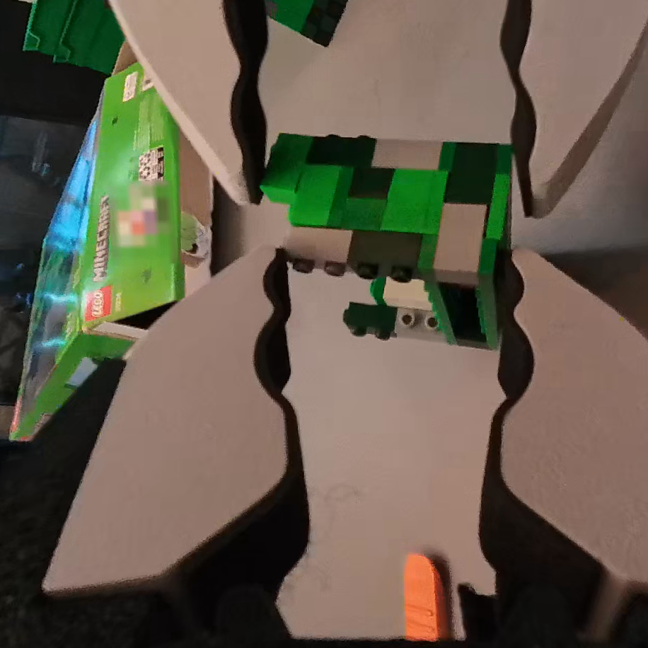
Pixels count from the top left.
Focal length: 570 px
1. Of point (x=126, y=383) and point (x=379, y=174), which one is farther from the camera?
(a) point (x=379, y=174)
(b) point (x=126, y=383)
(a) point (x=379, y=174)
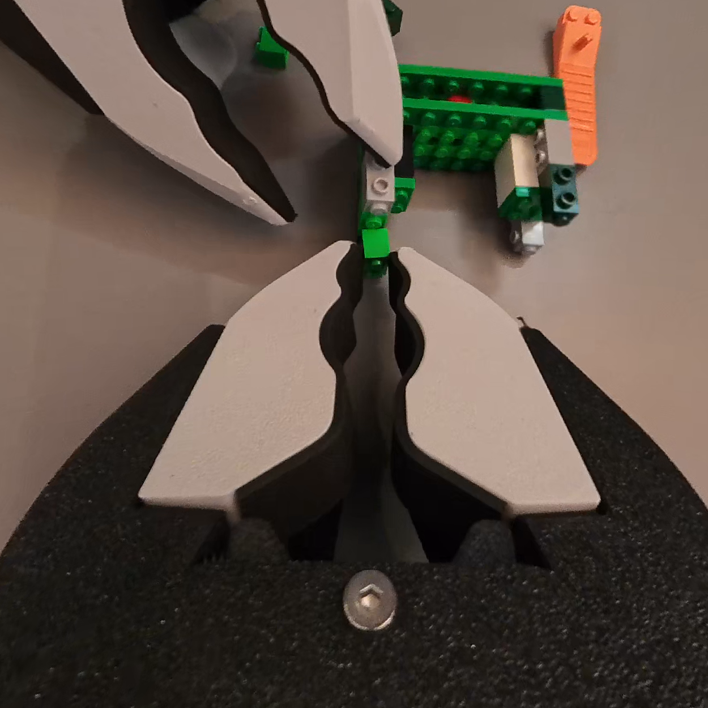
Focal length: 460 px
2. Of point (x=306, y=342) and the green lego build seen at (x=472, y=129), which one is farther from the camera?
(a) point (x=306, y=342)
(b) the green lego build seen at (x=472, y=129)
(b) the green lego build seen at (x=472, y=129)
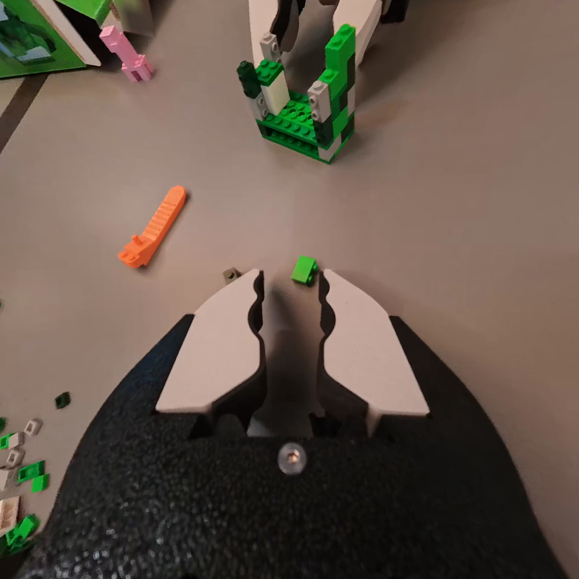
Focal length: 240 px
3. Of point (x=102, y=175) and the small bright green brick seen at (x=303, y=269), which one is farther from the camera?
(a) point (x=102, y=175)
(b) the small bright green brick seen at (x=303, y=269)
(a) point (x=102, y=175)
